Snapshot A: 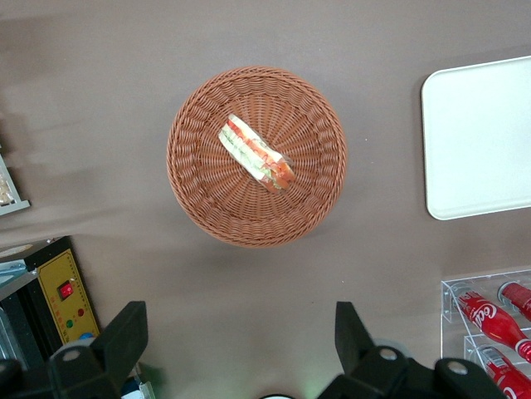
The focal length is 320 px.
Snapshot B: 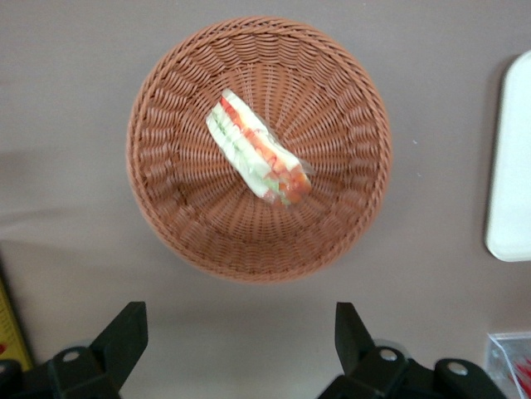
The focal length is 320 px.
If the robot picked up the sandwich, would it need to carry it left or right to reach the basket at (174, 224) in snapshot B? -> left
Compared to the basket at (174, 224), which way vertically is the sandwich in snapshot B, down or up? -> up
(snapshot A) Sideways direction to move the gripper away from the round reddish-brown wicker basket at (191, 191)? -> right
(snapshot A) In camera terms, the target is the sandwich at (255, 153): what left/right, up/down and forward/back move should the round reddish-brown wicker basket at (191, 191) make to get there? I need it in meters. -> 0.113m right, 0.052m up, 0.085m back
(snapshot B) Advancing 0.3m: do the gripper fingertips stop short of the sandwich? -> no
